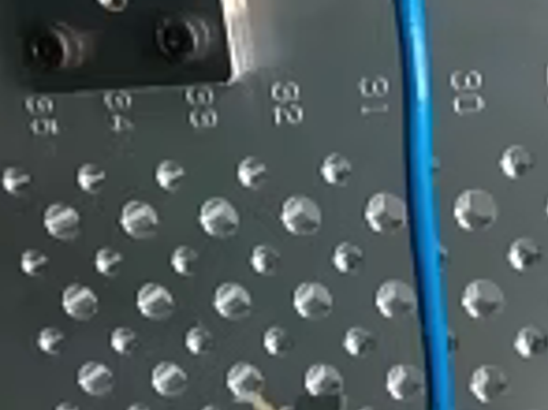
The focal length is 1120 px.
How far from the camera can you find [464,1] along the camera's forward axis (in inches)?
8.85

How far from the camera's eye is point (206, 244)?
262mm

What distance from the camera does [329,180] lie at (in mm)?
246

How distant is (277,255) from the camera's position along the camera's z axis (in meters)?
0.256

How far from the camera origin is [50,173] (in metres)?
0.274

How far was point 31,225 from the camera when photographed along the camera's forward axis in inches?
11.01

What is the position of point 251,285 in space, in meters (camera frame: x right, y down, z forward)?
(-0.005, 0.018, 0.260)

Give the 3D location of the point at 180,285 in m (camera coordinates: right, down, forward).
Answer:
(-0.022, 0.019, 0.268)

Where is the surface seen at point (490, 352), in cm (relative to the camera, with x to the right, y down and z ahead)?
(4.7, 3.2, 24.1)

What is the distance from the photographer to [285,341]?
0.264 m

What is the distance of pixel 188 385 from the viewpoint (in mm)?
274

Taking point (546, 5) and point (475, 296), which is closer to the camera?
point (546, 5)

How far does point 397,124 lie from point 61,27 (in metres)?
0.076

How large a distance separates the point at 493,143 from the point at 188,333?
0.088 metres

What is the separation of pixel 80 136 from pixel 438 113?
0.085m

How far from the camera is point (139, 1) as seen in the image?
0.815 feet

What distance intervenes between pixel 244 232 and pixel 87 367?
5.8 centimetres

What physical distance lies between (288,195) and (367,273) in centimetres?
2.4
